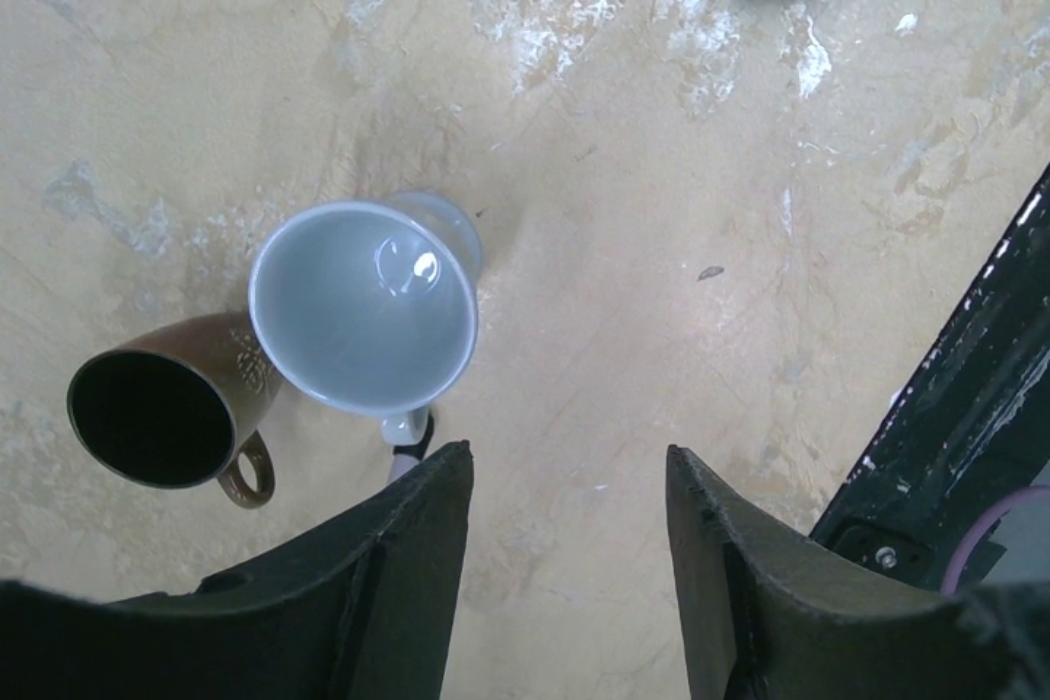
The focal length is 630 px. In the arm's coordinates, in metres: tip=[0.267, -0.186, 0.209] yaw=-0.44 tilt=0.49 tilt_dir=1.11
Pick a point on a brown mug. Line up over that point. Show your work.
Brown mug: pixel (172, 394)
Where the gripper would land: (577, 270)
Offset right in the picture ~ -0.200 m
Offset up in the picture ~ -0.054 m
Picture right, in the arm's axes = (cos(yaw), sin(yaw)) = (cos(-0.44), sin(-0.44)) = (0.905, -0.426)
Picture up, in the arm's axes = (-sin(yaw), cos(yaw)) = (0.426, 0.905)
Move = offset right * picture right + offset up * picture up = -0.200 * (0.905, -0.426) + (-0.054) * (0.426, 0.905) = (-0.204, 0.036) m
Goal = tip + move = (0.267, -0.186) + (-0.204, 0.036) = (0.063, -0.150) m
Length of the move = sqrt((-0.204)**2 + 0.036**2) = 0.207 m
Lined up already (within 0.02 m)? 0.207 >= 0.02, so no
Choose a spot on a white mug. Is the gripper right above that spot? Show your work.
White mug: pixel (366, 269)
Where the gripper would land: (577, 270)
Offset right in the picture ~ -0.101 m
Offset up in the picture ~ 0.006 m
Picture right, in the arm's axes = (cos(yaw), sin(yaw)) = (cos(-0.44), sin(-0.44)) = (0.905, -0.426)
Picture up, in the arm's axes = (-sin(yaw), cos(yaw)) = (0.426, 0.905)
Move = offset right * picture right + offset up * picture up = -0.101 * (0.905, -0.426) + 0.006 * (0.426, 0.905) = (-0.089, 0.048) m
Goal = tip + move = (0.267, -0.186) + (-0.089, 0.048) = (0.178, -0.138) m
Length of the move = sqrt((-0.089)**2 + 0.048**2) = 0.101 m
Lined up (within 0.02 m)? 0.101 >= 0.02, so no
